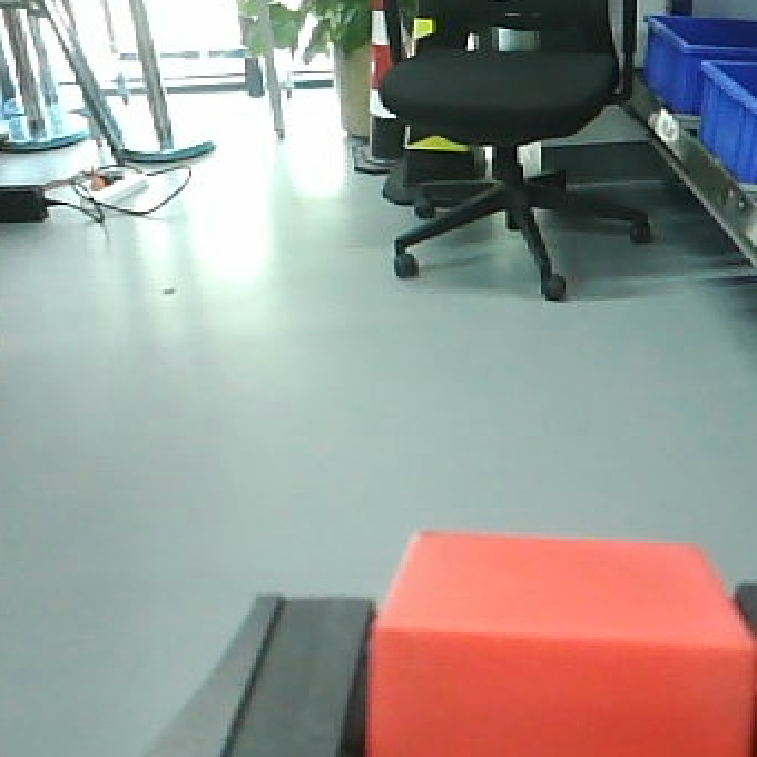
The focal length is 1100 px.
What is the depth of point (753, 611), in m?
0.10
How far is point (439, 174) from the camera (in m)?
2.97
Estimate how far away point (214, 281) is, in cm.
255.7
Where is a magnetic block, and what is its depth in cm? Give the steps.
Location: (564, 684)
Edge pixels: (368, 731), (748, 749)
Size in pixels = √((748 - 368)² + (749 - 731)²) = 380 px
True size ≈ 3.2 cm
Distance = focal length · true size / size in pixels = 1100 · 3.2 / 380 = 9.3 cm
